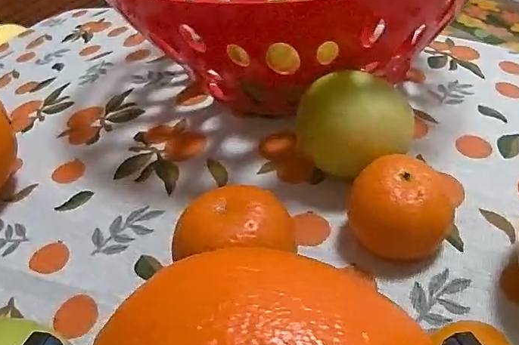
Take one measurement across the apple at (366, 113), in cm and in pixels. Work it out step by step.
Real size ≈ 5.2 cm
Endpoints: (299, 146), (403, 95)
Size in the image = √((403 − 299)² + (146 − 95)²) = 116 px
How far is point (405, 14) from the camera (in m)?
0.181
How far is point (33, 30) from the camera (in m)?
0.462
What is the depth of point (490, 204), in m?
0.197
